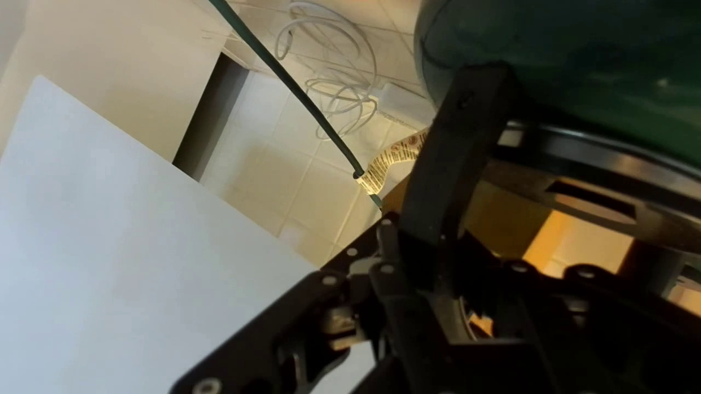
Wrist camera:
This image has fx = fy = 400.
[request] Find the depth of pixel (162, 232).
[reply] 29.5 centimeters
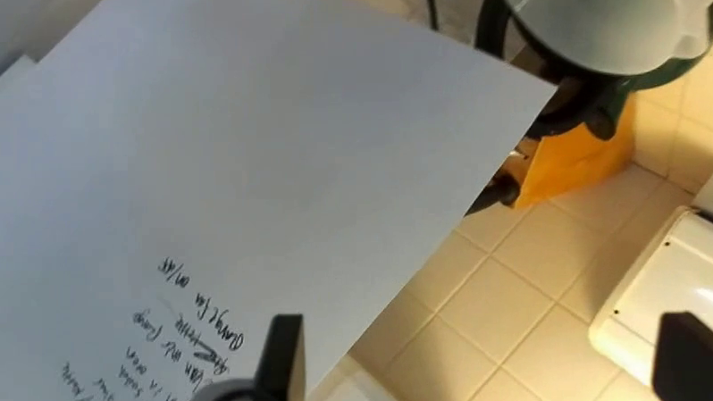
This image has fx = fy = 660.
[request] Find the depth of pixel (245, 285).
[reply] 57.7 centimeters
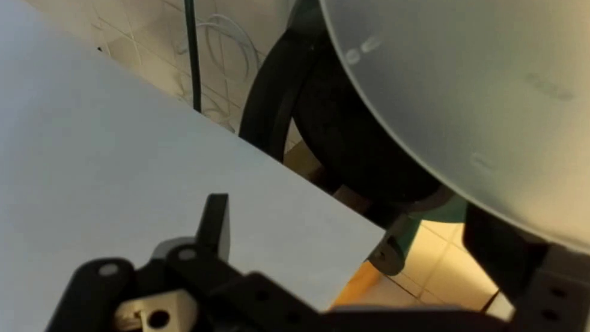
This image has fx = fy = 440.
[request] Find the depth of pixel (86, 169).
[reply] 24.4 centimeters
